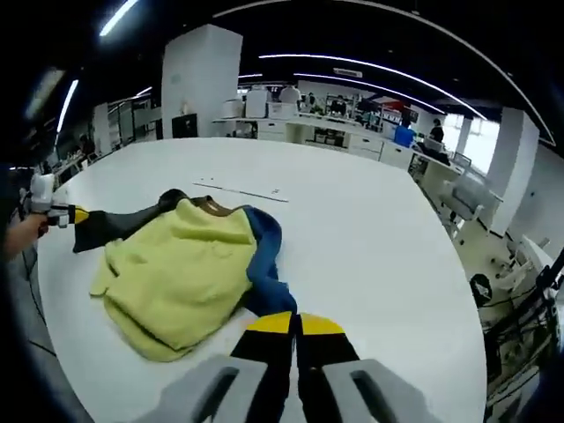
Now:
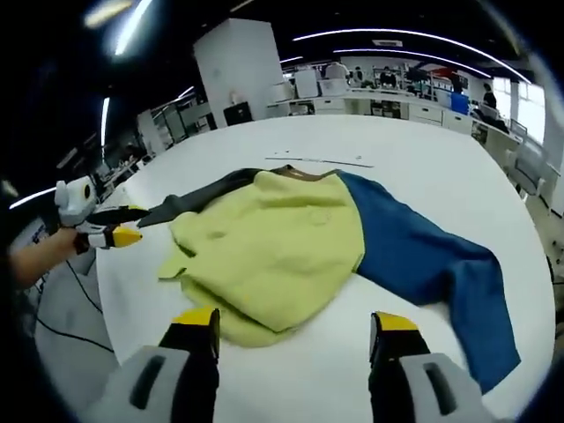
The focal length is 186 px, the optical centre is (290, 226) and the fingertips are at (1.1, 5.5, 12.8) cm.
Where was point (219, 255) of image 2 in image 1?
[136, 278]
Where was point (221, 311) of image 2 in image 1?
[134, 329]
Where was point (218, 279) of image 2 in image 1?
[132, 302]
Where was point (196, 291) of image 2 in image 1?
[115, 310]
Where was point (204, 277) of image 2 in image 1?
[120, 298]
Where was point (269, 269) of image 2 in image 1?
[173, 296]
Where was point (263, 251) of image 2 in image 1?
[171, 279]
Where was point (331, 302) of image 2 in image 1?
[221, 328]
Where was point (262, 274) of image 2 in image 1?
[167, 300]
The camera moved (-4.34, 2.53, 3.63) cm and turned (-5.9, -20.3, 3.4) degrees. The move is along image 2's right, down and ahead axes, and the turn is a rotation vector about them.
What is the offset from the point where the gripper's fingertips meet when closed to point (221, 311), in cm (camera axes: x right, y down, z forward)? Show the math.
Same point in image 1: (134, 329)
Lens distortion: too large to triangulate
Depth: about 16.7 cm
Right of the camera: about -7.1 cm
Down from the camera: about 8.7 cm
Offset = (right, down, depth) - fingertips = (-7.1, 8.7, 16.7) - (1.1, 5.5, 12.8) = (-8.2, 3.2, 3.9) cm
Would the fingertips close on that exact spot? no
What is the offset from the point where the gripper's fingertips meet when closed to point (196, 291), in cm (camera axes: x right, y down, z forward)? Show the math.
Same point in image 1: (115, 310)
Lens distortion: too large to triangulate
Depth: about 15.8 cm
Right of the camera: about -9.2 cm
Down from the camera: about 6.4 cm
Offset = (right, down, depth) - fingertips = (-9.2, 6.4, 15.8) - (1.1, 5.5, 12.8) = (-10.3, 0.9, 3.0) cm
Would the fingertips close on that exact spot? no
